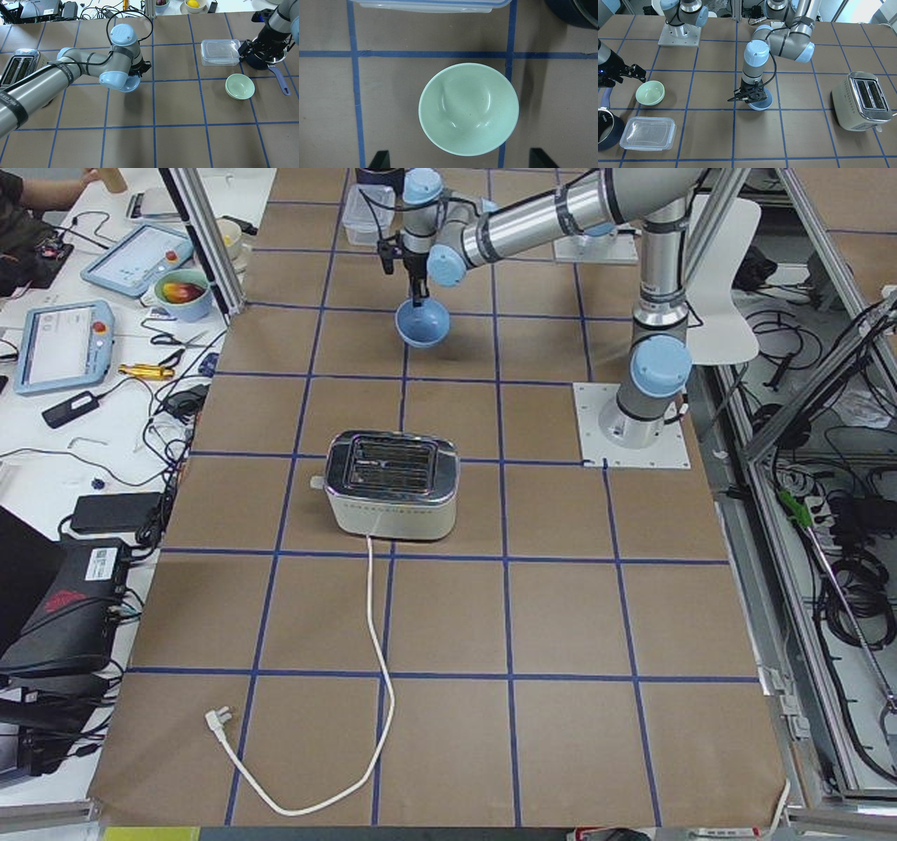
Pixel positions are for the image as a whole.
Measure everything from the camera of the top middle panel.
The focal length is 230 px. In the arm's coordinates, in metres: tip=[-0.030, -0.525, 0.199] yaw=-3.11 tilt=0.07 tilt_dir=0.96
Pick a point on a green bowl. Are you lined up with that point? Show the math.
Green bowl: at (469, 108)
Where the gripper would land: (453, 88)
Gap right in the image ≈ 0.023 m
Gap up in the image ≈ -0.034 m
Image right, in the arm's axes = (cos(yaw), sin(yaw)) = (cos(-3.11), sin(-3.11)) = (-1.000, -0.032)
Image up, in the arm's axes = (-sin(yaw), cos(yaw)) = (0.032, -1.000)
Move = gap right × image right + gap up × image up = 0.023 × (-1.000, -0.032) + (-0.034) × (0.032, -1.000) = (-0.024, 0.033) m
New position = tip + move = (-0.030, -0.525) + (-0.024, 0.033) = (-0.054, -0.492) m
Distance to move = √((-0.024)² + 0.033²) = 0.041 m
Lined up (within 0.02 m)? 0.041 ≥ 0.02, so no
